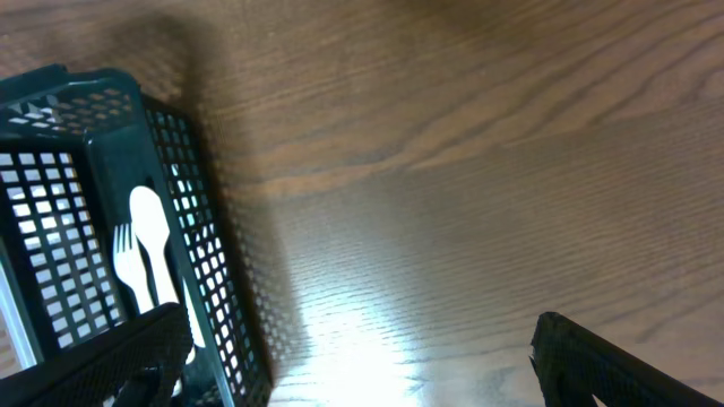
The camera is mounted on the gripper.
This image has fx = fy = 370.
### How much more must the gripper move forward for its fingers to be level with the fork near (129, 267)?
The fork near (129, 267): 190 millimetres.

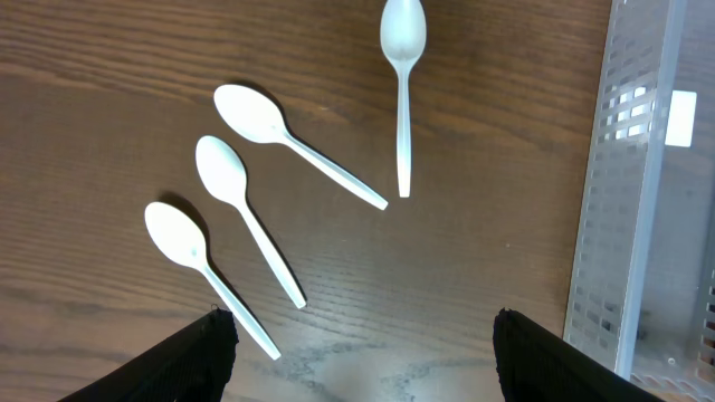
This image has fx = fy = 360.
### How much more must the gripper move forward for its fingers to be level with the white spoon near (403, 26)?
The white spoon near (403, 26): 253 millimetres.

